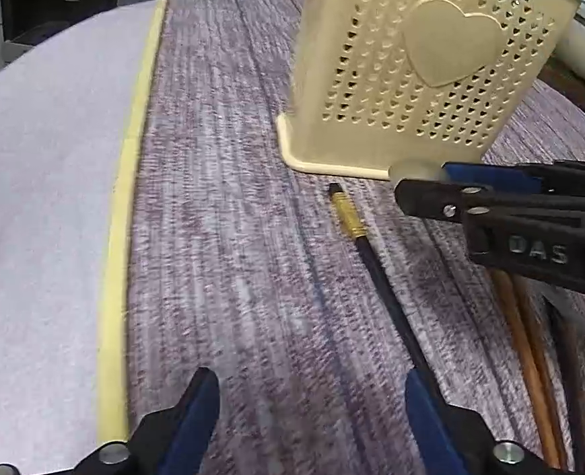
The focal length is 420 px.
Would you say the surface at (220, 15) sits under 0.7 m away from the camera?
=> Yes.
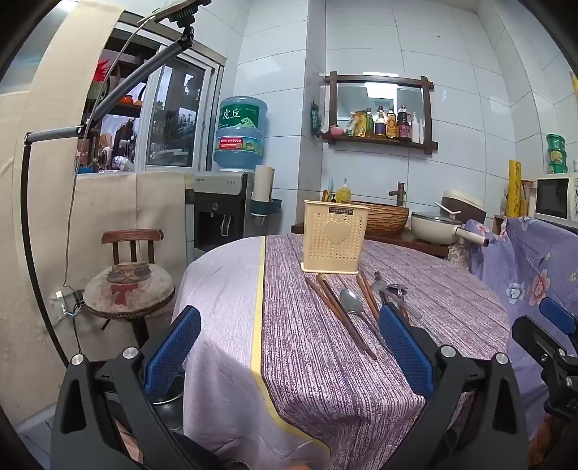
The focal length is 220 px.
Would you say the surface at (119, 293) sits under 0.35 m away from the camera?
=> No.
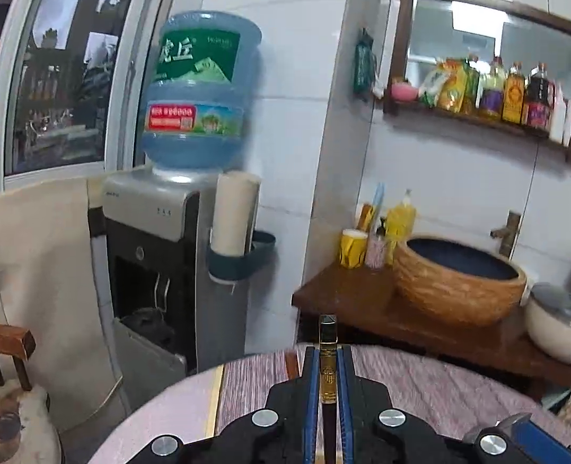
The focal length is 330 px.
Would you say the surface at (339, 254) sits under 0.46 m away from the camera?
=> No.
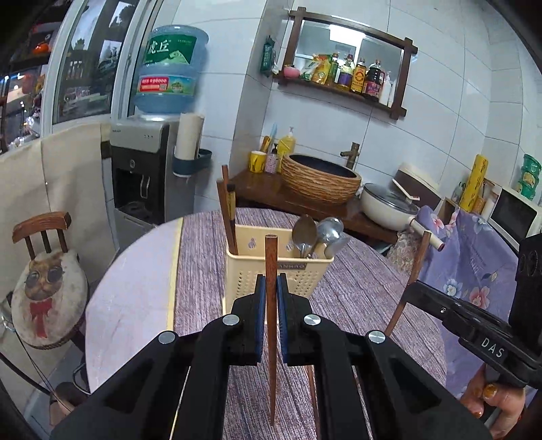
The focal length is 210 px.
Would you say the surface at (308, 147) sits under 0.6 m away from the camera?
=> No.
